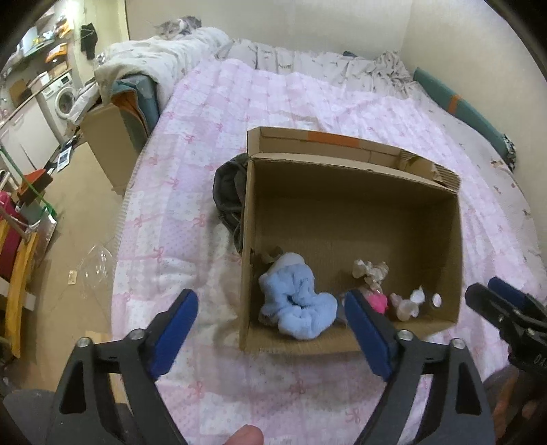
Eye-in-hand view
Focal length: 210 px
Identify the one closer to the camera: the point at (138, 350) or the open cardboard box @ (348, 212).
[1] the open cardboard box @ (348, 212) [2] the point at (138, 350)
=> 2
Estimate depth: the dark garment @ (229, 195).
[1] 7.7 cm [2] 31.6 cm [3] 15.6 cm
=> 2
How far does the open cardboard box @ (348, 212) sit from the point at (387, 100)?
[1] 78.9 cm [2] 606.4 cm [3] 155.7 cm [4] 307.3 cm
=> 1
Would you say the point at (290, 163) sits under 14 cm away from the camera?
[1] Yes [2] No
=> 2
